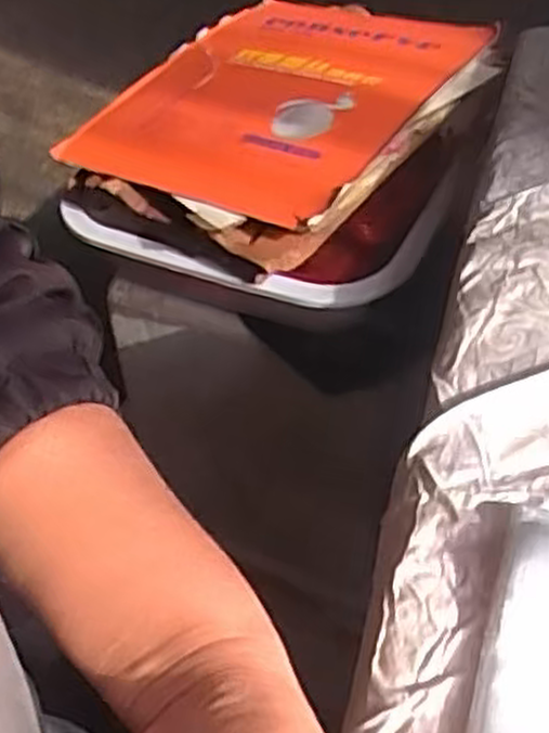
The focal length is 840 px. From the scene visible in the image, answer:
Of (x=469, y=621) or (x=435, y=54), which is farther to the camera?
(x=435, y=54)

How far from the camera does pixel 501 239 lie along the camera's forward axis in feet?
1.648

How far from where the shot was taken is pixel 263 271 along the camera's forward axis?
564 millimetres

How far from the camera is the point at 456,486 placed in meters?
0.386

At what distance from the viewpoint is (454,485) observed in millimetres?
387

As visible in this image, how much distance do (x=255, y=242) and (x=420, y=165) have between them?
0.804 ft

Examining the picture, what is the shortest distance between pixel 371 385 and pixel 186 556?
1.188ft

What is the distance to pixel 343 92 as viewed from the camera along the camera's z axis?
0.652 m

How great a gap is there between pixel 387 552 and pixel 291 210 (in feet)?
0.849

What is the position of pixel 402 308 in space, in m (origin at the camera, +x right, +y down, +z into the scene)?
(0.092, -0.042, 0.608)

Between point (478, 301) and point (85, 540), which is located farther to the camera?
point (478, 301)

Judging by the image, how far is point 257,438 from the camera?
25.58 inches

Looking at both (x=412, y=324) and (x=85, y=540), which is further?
(x=412, y=324)

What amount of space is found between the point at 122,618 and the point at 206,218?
1.175 feet

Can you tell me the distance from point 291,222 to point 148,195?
116mm

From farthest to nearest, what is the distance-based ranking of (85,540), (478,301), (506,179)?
(506,179)
(478,301)
(85,540)

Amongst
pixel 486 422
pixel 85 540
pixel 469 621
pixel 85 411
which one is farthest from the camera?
pixel 486 422

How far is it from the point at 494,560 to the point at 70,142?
454mm

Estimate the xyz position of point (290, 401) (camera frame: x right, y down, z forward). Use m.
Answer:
(0.012, 0.026, 0.640)

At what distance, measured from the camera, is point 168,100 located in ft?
2.206

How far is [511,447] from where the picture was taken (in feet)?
1.291

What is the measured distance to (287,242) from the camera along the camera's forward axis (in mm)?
563

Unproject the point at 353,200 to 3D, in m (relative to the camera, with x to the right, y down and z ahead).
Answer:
(0.055, -0.116, 0.586)
